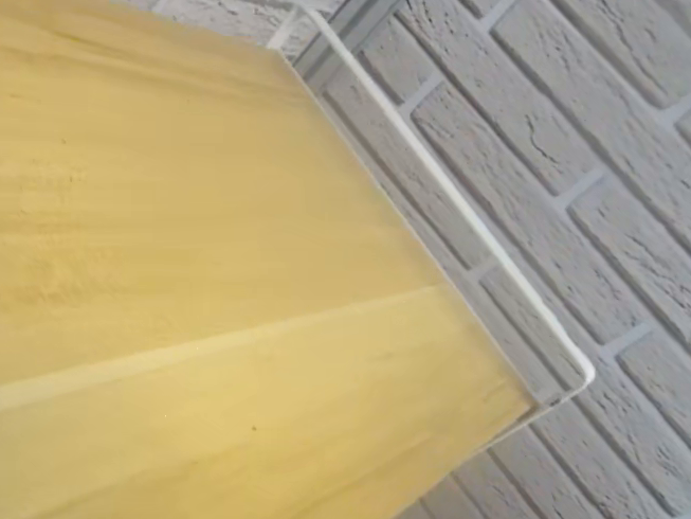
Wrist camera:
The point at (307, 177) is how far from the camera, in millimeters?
326 mm
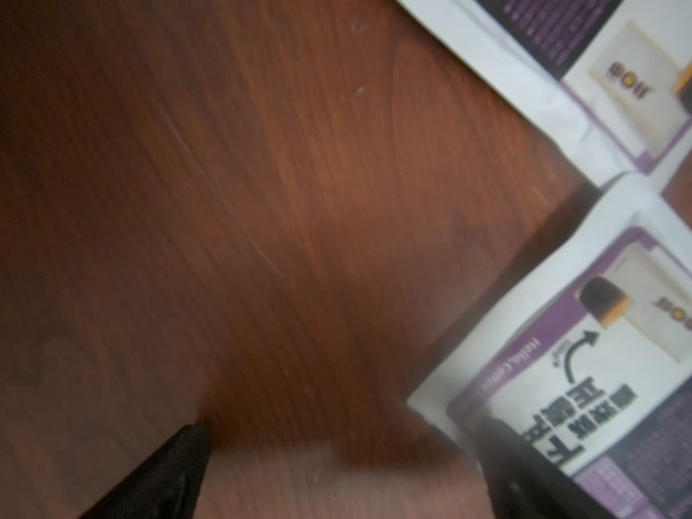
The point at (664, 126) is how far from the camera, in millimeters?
83 mm
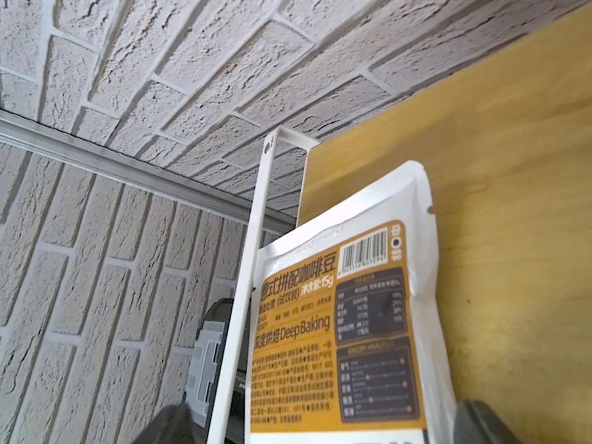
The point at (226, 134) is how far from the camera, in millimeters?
542 mm
